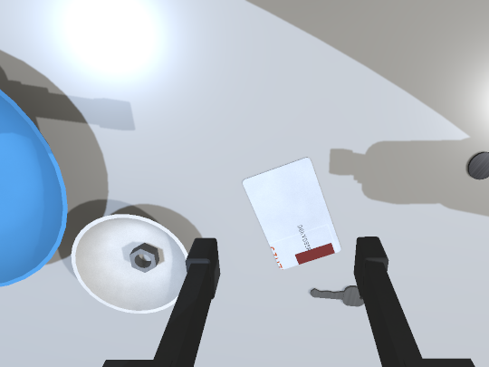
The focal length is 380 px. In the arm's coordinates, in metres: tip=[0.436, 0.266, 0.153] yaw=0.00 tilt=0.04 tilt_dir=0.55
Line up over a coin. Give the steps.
Coin: pixel (482, 165)
Going straight down, the gripper lands at: (279, 148)
Offset right in the picture: about 0.151 m
Offset up in the picture: about -0.015 m
Picture right, in the arm's axes = (cos(yaw), sin(yaw)) = (cos(0.00), sin(0.00)) = (1.000, 0.000)
Picture up, in the arm's axes = (-sin(yaw), cos(yaw)) = (0.000, 1.000)
Move = offset right * picture right + offset up * picture up = 0.151 * (1.000, 0.000) + (-0.015) * (0.000, 1.000) = (0.151, -0.015) m
Goal = tip + move = (0.436, 0.266) + (0.151, -0.015) = (0.587, 0.251) m
Length of the move = sqrt(0.151^2 + (-0.015)^2) = 0.152 m
Lined up before the move (within 0.02 m)? 0.152 >= 0.02, so no
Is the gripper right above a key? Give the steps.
Key: pixel (344, 295)
Going straight down, the gripper lands at: (279, 148)
Offset right in the picture: about 0.054 m
Offset up in the picture: about -0.132 m
Picture right, in the arm's axes = (cos(yaw), sin(yaw)) = (cos(0.00), sin(0.00)) = (1.000, 0.000)
Picture up, in the arm's axes = (-sin(yaw), cos(yaw)) = (0.000, 1.000)
Move = offset right * picture right + offset up * picture up = 0.054 * (1.000, 0.000) + (-0.132) * (0.000, 1.000) = (0.054, -0.132) m
Goal = tip + move = (0.436, 0.266) + (0.054, -0.132) = (0.490, 0.134) m
Length of the move = sqrt(0.054^2 + (-0.132)^2) = 0.143 m
Lined up (within 0.02 m)? 0.143 >= 0.02, so no
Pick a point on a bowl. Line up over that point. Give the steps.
Bowl: pixel (114, 267)
Going straight down, the gripper lands at: (279, 148)
Offset right in the picture: about -0.137 m
Offset up in the picture: about -0.096 m
Picture right, in the arm's axes = (cos(yaw), sin(yaw)) = (cos(0.00), sin(0.00)) = (1.000, 0.000)
Picture up, in the arm's axes = (-sin(yaw), cos(yaw)) = (0.000, 1.000)
Move = offset right * picture right + offset up * picture up = -0.137 * (1.000, 0.000) + (-0.096) * (0.000, 1.000) = (-0.137, -0.096) m
Goal = tip + move = (0.436, 0.266) + (-0.137, -0.096) = (0.299, 0.170) m
Length of the move = sqrt((-0.137)^2 + (-0.096)^2) = 0.167 m
Lined up before the move (within 0.02 m)? 0.167 >= 0.02, so no
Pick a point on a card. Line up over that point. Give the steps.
Card: pixel (292, 213)
Going straight down, the gripper lands at: (279, 148)
Offset right in the picture: about 0.009 m
Offset up in the picture: about -0.052 m
Picture right, in the arm's axes = (cos(yaw), sin(yaw)) = (cos(0.00), sin(0.00)) = (1.000, 0.000)
Picture up, in the arm's axes = (-sin(yaw), cos(yaw)) = (0.000, 1.000)
Move = offset right * picture right + offset up * picture up = 0.009 * (1.000, 0.000) + (-0.052) * (0.000, 1.000) = (0.009, -0.052) m
Goal = tip + move = (0.436, 0.266) + (0.009, -0.052) = (0.445, 0.214) m
Length of the move = sqrt(0.009^2 + (-0.052)^2) = 0.053 m
Lined up before the move (within 0.02 m)? 0.053 >= 0.02, so no
